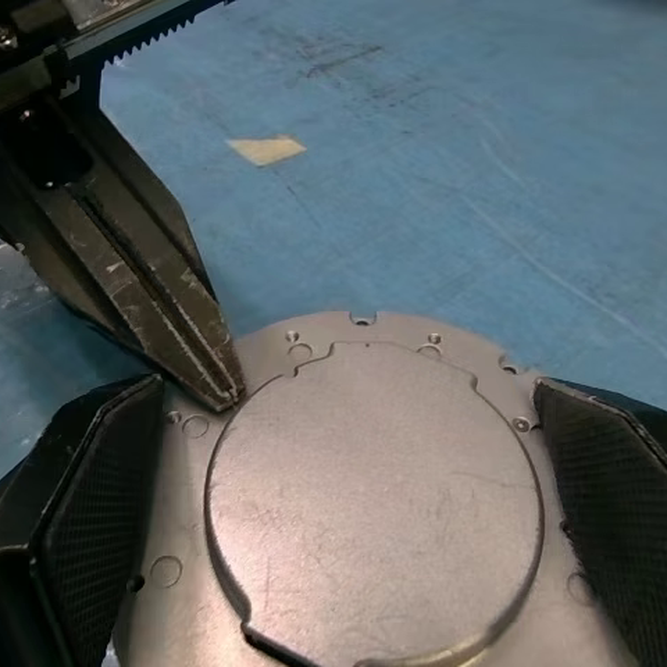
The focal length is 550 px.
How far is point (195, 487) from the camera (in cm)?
9.2
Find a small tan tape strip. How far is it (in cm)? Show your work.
Location: (267, 147)
Endpoints: (236, 153), (305, 148)
Size in the image = √((305 - 236)² + (153 - 148)²) = 69 px
Actual size ≈ 3.0 cm
Depth = focal length · actual size / size in the image = 550 · 3.0 / 69 = 23.9 cm
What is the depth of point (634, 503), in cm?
7.1
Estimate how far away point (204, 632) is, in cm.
7.5
